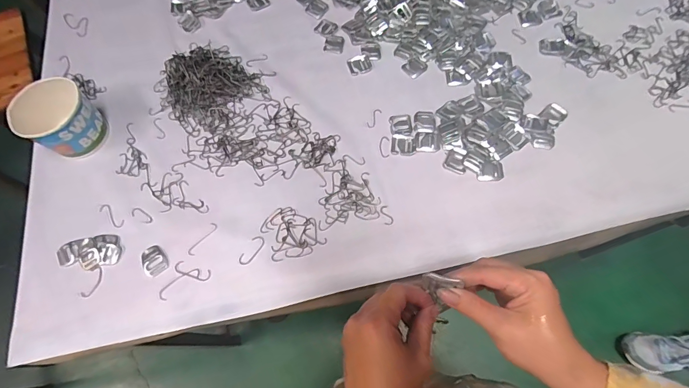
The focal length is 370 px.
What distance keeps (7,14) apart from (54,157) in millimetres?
620

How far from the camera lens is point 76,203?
50.6cm

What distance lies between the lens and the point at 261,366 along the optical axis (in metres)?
1.16

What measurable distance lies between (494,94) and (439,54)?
0.349 feet

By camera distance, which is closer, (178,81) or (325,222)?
(325,222)

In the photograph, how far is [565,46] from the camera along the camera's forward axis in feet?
1.85

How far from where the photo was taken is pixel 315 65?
578 mm

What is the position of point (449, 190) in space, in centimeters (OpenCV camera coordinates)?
(14.1, -0.4, 49.3)

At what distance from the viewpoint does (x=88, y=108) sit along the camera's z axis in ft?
1.64

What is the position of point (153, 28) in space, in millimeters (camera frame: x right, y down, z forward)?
(-321, -278, 614)

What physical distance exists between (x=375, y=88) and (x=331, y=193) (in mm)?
183

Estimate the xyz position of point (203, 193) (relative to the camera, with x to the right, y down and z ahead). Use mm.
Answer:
(-193, 0, 502)

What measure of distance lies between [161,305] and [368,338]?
28.7cm

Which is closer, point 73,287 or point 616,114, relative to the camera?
point 73,287

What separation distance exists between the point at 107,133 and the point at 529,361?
23.66 inches

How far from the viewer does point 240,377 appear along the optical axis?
3.753 feet

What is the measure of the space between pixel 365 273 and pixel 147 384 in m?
1.02

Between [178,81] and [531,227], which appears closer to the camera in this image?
[531,227]

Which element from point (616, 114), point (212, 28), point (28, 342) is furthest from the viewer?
point (212, 28)

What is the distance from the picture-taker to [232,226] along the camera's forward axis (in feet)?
1.58

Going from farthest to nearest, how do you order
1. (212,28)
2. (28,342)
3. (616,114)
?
(212,28) → (616,114) → (28,342)

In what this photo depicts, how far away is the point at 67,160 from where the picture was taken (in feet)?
1.72

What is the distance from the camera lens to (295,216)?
486 millimetres
